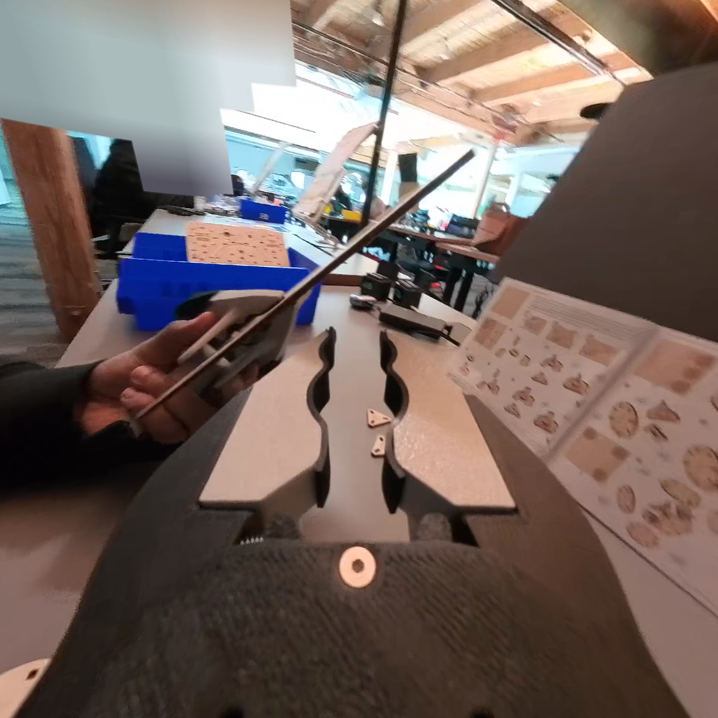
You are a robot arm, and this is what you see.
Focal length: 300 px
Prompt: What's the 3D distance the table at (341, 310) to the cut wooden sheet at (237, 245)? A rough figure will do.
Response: roughly 0.24 m

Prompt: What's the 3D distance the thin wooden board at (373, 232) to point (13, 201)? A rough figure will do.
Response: roughly 6.85 m

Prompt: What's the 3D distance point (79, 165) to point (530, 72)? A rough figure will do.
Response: roughly 6.11 m

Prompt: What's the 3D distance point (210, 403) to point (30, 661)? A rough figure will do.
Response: roughly 0.14 m

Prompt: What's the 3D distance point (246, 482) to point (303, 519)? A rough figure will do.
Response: roughly 0.18 m

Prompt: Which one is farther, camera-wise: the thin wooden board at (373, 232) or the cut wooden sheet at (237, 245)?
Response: The cut wooden sheet, by depth.

